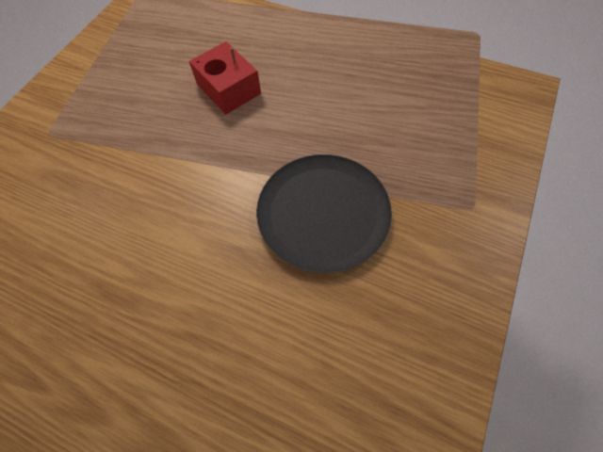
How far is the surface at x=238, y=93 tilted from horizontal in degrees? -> 90 degrees.
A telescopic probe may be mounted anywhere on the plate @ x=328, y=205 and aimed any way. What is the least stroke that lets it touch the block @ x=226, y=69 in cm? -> 14.7 cm.
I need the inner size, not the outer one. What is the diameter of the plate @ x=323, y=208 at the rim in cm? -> 18.1 cm.
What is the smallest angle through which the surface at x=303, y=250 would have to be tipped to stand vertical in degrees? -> 90 degrees.
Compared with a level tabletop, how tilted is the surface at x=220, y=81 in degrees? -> 0 degrees.
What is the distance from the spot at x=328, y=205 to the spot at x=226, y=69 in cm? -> 27.3 cm.
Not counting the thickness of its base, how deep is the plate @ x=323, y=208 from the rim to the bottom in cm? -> 1.0 cm.
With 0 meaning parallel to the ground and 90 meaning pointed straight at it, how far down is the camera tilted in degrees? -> 64 degrees.
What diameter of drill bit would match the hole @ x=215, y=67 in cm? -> 3.6 cm.
